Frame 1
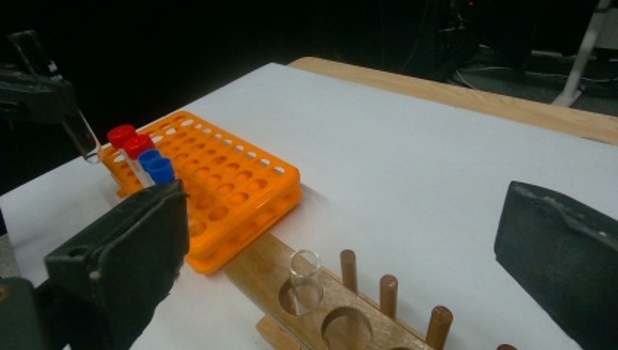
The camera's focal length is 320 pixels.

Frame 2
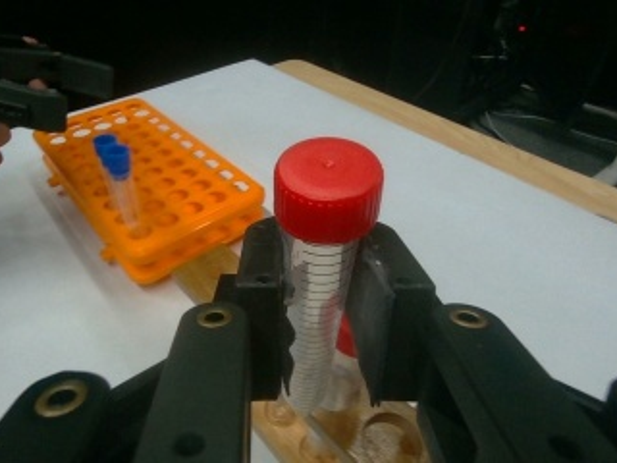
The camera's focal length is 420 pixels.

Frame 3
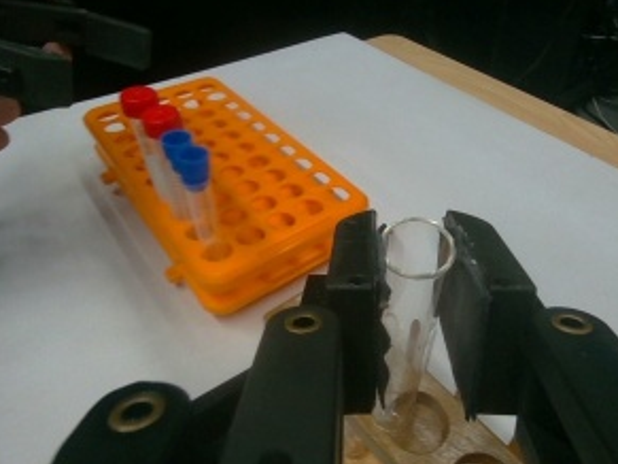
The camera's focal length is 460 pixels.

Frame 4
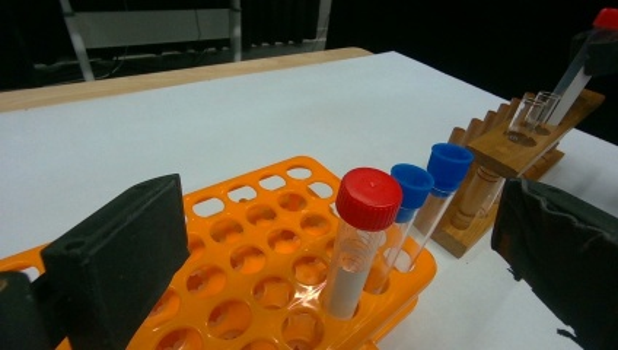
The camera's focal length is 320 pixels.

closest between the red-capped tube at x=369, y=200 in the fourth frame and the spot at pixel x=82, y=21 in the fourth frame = the red-capped tube at x=369, y=200 in the fourth frame
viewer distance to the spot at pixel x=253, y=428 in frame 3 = 51 mm
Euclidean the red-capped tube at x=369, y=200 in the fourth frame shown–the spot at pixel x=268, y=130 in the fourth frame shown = 266 mm
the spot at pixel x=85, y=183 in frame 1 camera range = 427 mm
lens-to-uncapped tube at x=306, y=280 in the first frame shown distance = 143 mm
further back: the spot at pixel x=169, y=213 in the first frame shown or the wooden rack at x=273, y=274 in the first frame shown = the wooden rack at x=273, y=274 in the first frame shown
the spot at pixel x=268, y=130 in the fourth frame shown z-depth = 351 mm
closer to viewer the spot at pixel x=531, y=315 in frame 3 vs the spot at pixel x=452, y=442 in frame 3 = the spot at pixel x=531, y=315 in frame 3
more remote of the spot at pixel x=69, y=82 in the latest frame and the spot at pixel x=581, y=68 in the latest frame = the spot at pixel x=69, y=82 in the latest frame
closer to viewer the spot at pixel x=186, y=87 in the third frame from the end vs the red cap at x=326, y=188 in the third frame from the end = the red cap at x=326, y=188 in the third frame from the end
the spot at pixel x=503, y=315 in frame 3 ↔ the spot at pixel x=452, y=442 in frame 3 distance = 104 mm
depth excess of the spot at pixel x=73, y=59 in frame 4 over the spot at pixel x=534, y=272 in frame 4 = 1715 mm
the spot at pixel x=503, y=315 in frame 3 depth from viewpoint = 70 mm
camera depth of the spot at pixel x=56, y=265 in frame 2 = 333 mm
